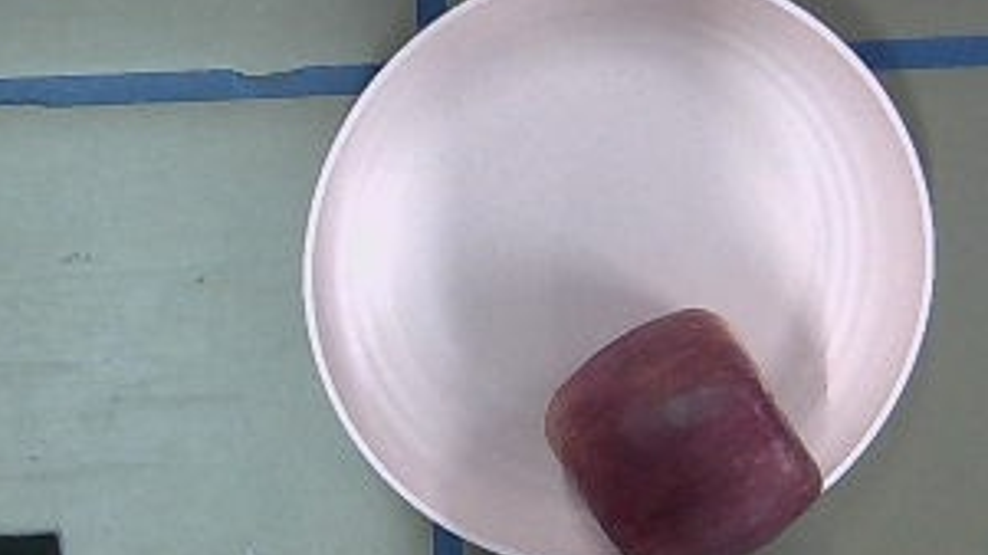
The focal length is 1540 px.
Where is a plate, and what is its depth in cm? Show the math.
Position in the image: (618, 142)
Edges: (322, 378), (906, 133)
Apparent size = sqrt((906 - 322)^2 + (378 - 133)^2) = 633 px
Real size: about 19.5 cm
Depth = focal length * real size / apparent size = 1540 * 19.5 / 633 = 47.4 cm
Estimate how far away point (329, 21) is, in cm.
48.3
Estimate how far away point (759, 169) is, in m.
0.493
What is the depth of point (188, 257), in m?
0.497
